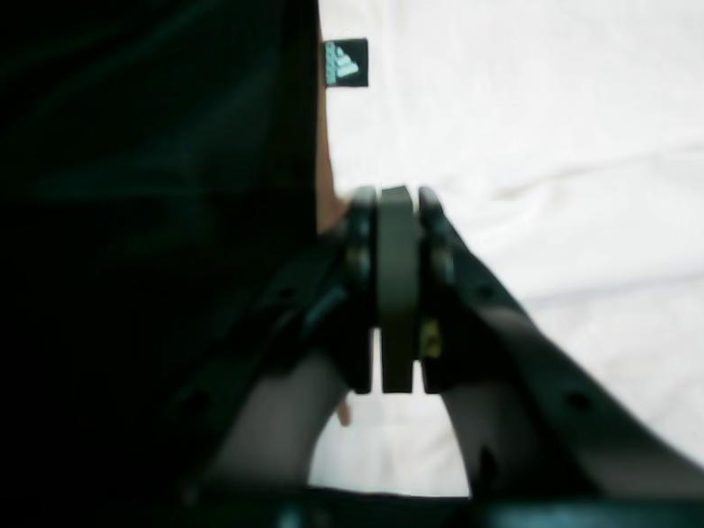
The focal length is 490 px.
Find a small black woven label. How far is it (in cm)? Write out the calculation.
Pixel: (348, 64)
Endpoints: (346, 39), (346, 86)
Apparent span = 86 - 39 = 47 px
True span ~ 1.9 cm
Distance from the camera = focal length * true span / apparent span = 490 * 1.9 / 47 = 19.8 cm
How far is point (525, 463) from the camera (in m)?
0.067
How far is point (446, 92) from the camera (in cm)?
19.5
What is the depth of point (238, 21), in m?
0.197
